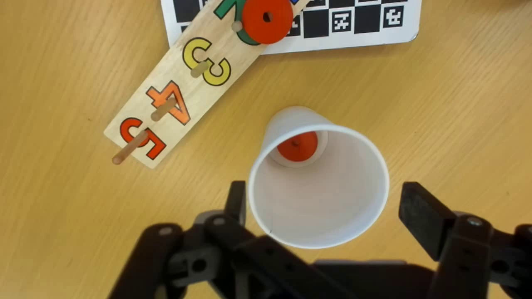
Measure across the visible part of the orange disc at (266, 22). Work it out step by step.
Real span ≈ 3.6 cm
Edge pixels: (242, 22), (291, 22)
Span in the image = 291 - 242 = 49 px
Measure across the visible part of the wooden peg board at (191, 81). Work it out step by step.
Real span ≈ 5.3 cm
Edge pixels: (162, 57), (215, 101)
Span in the image = sqrt((215 - 162)^2 + (101 - 57)^2) = 69 px
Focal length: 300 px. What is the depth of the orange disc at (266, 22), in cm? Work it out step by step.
Distance = focal length * real span / span in the image = 300 * 3.6 / 49 = 22.0 cm
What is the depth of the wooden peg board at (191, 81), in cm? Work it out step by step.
Distance = focal length * real span / span in the image = 300 * 5.3 / 69 = 23.0 cm
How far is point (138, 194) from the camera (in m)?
0.305
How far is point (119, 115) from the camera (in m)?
0.260
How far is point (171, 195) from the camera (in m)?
0.308
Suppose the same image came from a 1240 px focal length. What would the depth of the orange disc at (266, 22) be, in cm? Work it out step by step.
Distance = focal length * real span / span in the image = 1240 * 3.6 / 49 = 91.1 cm
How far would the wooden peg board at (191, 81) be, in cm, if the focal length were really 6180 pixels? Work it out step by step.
Distance = focal length * real span / span in the image = 6180 * 5.3 / 69 = 474.7 cm
